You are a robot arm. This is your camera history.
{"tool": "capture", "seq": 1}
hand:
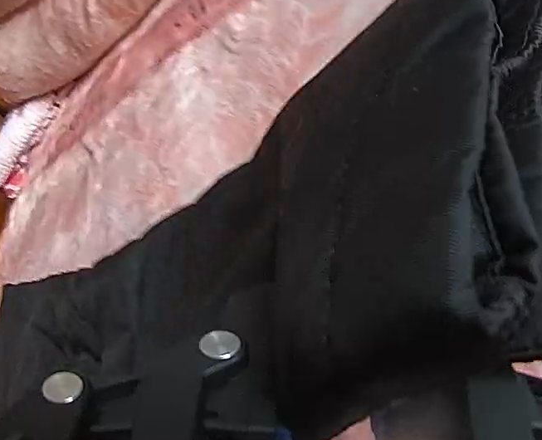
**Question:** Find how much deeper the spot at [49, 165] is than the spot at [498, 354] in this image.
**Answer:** 29.7 inches

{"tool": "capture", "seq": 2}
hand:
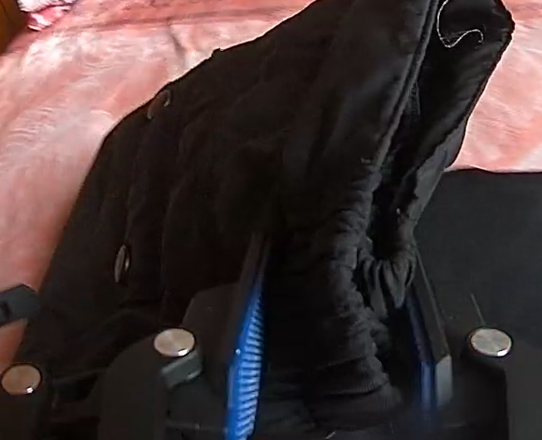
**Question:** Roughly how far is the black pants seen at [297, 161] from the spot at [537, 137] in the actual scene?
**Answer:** 10.5 inches

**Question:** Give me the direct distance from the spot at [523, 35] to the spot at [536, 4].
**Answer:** 1.9 inches

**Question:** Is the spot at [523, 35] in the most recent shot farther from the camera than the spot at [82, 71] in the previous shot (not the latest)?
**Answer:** no

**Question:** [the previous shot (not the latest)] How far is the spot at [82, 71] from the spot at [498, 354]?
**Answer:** 36.6 inches

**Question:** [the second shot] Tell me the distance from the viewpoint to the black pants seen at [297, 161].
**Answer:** 4.8 inches

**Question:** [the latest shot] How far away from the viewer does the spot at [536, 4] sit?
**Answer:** 15.2 inches

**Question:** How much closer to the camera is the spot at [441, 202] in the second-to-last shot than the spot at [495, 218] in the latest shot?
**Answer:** 6.4 inches

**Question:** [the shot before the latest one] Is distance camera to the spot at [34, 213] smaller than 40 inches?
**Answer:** yes

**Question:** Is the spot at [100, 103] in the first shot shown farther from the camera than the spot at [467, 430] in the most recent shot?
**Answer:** yes

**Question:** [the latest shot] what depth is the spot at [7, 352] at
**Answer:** 15.4 inches

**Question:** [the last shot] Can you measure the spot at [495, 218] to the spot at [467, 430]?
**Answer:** 7.7 inches

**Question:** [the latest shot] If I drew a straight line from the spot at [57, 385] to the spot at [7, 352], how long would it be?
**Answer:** 14.8 inches

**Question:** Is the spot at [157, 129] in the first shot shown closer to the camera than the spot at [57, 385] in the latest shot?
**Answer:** no

